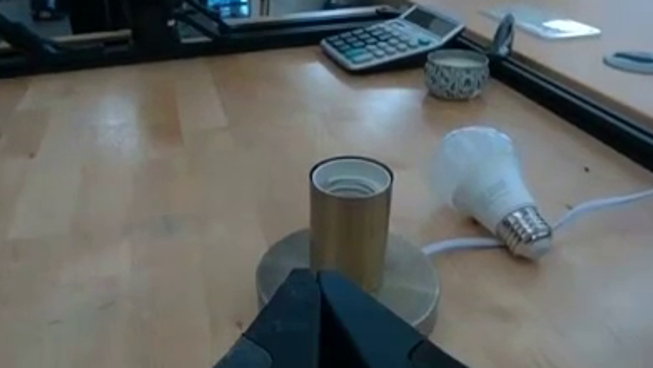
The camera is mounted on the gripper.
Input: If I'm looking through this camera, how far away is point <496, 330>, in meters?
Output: Around 0.288 m.
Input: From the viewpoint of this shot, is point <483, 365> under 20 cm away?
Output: No.
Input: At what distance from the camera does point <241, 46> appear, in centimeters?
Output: Around 71.0 cm.
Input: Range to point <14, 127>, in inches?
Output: Around 20.2 in.
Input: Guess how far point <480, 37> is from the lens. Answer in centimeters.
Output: Around 76.6 cm.
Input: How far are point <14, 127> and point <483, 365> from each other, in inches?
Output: Around 19.1 in.
